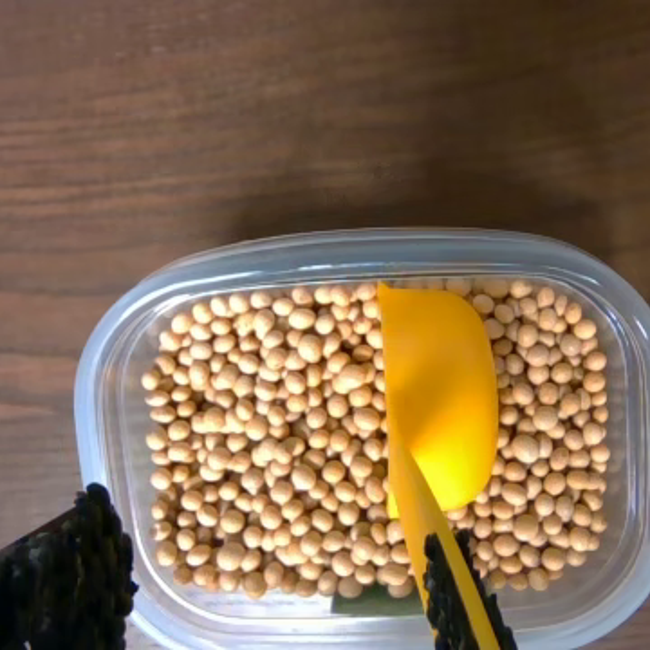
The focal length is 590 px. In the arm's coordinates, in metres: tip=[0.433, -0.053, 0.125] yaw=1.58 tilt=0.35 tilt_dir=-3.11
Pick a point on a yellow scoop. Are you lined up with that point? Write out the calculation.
Yellow scoop: pixel (437, 352)
Where the gripper would land: (400, 452)
Offset right in the picture ≈ 0.009 m
Offset up in the picture ≈ 0.023 m
Picture right, in the arm's axes = (cos(yaw), sin(yaw)) = (cos(1.58), sin(1.58)) = (-0.009, 1.000)
Picture up, in the arm's axes = (-sin(yaw), cos(yaw)) = (-1.000, -0.009)
Move = offset right · picture right + offset up · picture up = 0.009 · (-0.009, 1.000) + 0.023 · (-1.000, -0.009) = (-0.023, 0.009) m
Target = tip + move = (0.433, -0.053) + (-0.023, 0.009) = (0.410, -0.044) m
Length of the move = √((-0.023)² + 0.009²) = 0.025 m
Lined up (within 0.02 m)? 0.025 ≥ 0.02, so no
